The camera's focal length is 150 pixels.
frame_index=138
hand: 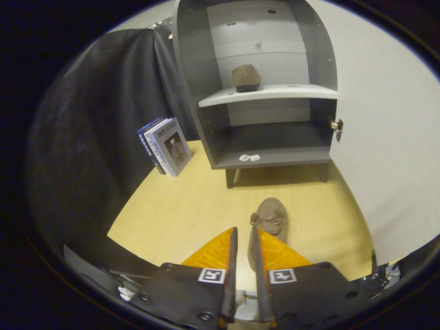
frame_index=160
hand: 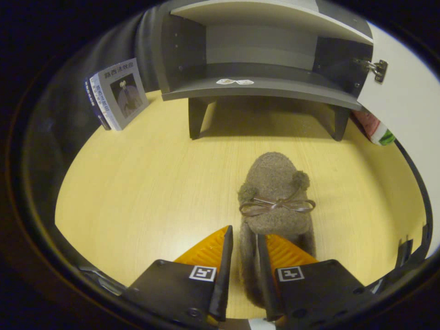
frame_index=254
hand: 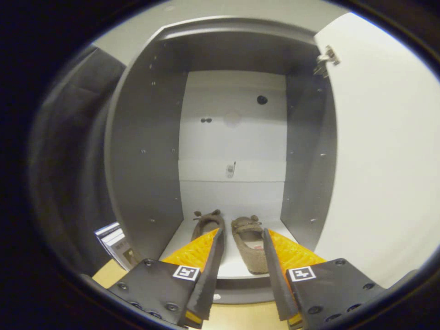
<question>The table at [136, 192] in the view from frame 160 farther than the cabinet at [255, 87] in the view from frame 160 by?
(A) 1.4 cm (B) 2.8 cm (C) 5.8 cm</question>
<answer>B</answer>
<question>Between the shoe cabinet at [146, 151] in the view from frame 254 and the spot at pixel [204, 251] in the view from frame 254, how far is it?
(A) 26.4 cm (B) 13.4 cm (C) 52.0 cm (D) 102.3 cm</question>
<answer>A</answer>
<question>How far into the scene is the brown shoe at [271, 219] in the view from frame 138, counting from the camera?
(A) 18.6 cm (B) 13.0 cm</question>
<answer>B</answer>
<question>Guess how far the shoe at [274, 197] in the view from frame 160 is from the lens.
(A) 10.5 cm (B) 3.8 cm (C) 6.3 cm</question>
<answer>C</answer>
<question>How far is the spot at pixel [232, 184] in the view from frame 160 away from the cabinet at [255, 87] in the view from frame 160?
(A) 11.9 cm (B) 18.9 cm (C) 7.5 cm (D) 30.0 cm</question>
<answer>C</answer>
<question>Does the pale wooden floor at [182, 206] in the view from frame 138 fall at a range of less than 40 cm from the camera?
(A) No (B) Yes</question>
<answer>B</answer>
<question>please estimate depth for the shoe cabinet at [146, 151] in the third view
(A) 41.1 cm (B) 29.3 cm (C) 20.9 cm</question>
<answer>B</answer>
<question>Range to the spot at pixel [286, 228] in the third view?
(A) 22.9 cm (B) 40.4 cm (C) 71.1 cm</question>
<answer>B</answer>
